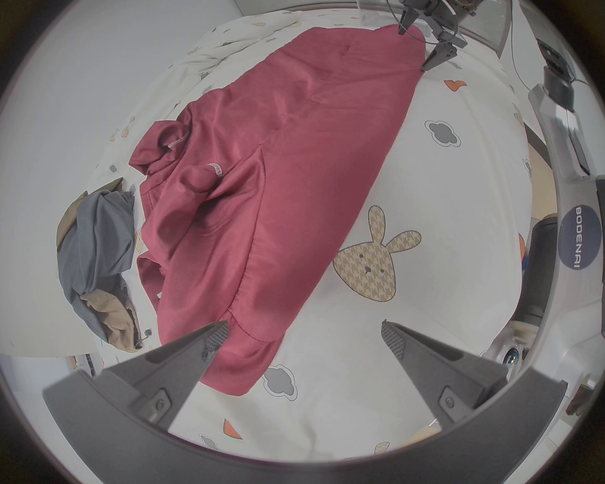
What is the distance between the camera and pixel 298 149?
14.4 cm

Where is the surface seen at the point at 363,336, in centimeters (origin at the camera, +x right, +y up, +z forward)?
(5.3, -8.1, 12.5)

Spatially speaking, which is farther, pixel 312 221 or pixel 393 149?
pixel 393 149

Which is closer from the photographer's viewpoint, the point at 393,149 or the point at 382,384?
the point at 382,384

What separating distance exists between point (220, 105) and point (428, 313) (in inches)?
16.06

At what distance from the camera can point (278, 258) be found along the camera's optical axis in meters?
0.128

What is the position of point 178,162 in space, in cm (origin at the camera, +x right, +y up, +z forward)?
(-22.4, 14.5, 23.5)

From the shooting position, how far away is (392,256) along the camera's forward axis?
13.2 cm

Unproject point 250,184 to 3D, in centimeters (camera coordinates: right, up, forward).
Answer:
(-5.1, 5.7, 15.1)

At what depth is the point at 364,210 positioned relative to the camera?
0.145m

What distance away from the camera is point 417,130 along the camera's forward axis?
0.469 ft

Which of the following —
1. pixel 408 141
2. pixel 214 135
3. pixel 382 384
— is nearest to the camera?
pixel 382 384

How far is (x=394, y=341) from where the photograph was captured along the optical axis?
0.072 m

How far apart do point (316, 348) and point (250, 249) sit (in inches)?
4.18

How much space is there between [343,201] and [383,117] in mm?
121

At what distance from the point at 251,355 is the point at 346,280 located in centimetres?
10.9

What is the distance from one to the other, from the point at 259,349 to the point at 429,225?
19.1 centimetres

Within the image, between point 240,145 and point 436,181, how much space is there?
0.784ft

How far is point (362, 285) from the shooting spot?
13.3cm

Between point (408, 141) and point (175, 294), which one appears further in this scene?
point (408, 141)

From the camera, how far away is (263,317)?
120mm

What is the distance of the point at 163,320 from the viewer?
10.9cm

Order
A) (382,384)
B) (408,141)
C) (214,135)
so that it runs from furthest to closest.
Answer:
(214,135), (408,141), (382,384)
